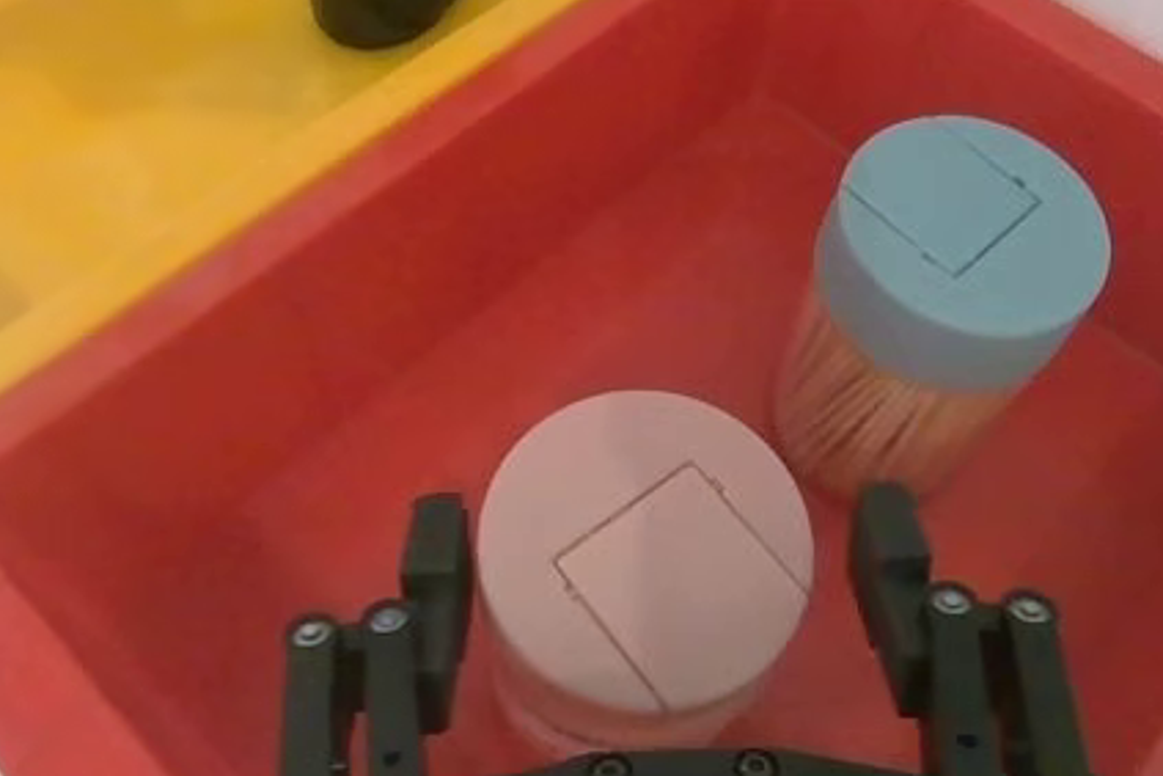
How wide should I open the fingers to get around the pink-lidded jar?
49 millimetres
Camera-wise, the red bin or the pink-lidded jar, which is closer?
the pink-lidded jar
